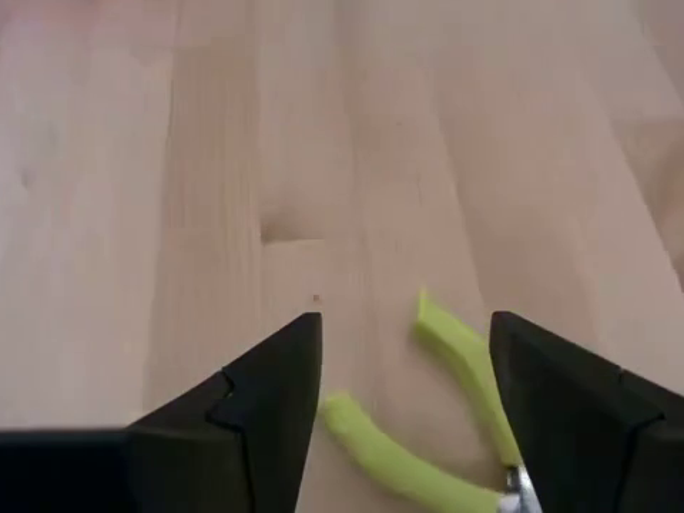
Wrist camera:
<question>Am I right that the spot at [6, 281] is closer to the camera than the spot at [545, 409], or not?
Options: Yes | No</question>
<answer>No</answer>
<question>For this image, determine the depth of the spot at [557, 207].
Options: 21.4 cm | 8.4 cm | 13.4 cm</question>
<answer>21.4 cm</answer>
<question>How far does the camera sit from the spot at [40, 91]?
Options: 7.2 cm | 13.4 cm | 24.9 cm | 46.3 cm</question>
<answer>24.9 cm</answer>
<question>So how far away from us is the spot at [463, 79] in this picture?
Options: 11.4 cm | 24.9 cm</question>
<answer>24.9 cm</answer>
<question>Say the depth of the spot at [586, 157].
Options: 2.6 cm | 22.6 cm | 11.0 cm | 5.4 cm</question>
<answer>22.6 cm</answer>
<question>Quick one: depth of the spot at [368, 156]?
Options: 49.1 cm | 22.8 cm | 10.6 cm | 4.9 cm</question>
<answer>22.8 cm</answer>
